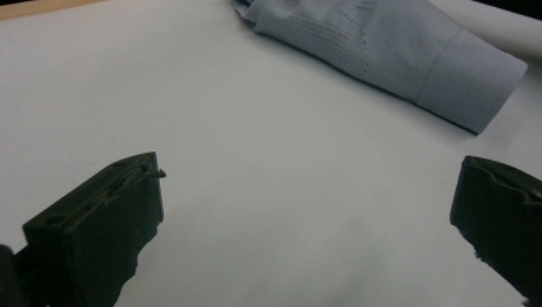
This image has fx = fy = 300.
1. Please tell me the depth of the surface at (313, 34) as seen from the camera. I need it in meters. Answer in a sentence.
From the lens, the surface at (313, 34) is about 0.281 m away.
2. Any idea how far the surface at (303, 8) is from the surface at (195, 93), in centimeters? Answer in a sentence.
The real-world distance between the surface at (303, 8) and the surface at (195, 93) is approximately 13.5 cm.
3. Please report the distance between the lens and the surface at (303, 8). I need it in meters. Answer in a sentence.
Seen from the camera, the surface at (303, 8) lies at a depth of 0.282 m.
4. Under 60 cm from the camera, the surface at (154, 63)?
Yep.
